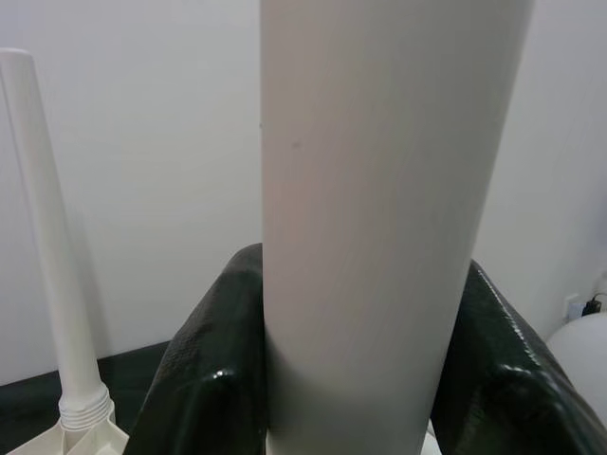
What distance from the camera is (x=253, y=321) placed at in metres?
0.061

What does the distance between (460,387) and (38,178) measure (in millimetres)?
422

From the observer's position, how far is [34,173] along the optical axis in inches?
14.30

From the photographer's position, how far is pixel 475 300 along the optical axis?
0.209ft

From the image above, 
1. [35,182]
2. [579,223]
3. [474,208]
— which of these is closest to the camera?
[474,208]

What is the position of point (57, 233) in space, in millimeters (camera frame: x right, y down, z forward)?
(-255, 5, 388)

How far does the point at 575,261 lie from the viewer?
889 millimetres

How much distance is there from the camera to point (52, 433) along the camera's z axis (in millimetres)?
417

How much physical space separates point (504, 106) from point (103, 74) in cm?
54.1

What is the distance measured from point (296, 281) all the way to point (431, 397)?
0.032m

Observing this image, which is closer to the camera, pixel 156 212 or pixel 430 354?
pixel 430 354

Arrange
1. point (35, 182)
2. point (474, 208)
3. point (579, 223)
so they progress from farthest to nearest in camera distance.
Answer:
point (579, 223), point (35, 182), point (474, 208)

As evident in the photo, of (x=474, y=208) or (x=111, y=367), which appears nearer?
(x=474, y=208)

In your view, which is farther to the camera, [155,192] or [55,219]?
[155,192]

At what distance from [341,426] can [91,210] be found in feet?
1.804

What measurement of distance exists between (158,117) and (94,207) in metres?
0.150

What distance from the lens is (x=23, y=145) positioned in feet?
1.163

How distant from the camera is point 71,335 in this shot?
41.3 cm

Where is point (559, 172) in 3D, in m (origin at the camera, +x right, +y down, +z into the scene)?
(0.517, -0.116, 0.801)

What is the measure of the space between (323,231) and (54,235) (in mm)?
421

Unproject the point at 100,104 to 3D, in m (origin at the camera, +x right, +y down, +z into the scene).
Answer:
(-0.267, -0.158, 0.489)

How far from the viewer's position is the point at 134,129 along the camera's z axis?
51.5 centimetres

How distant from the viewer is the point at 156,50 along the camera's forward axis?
19.64 inches
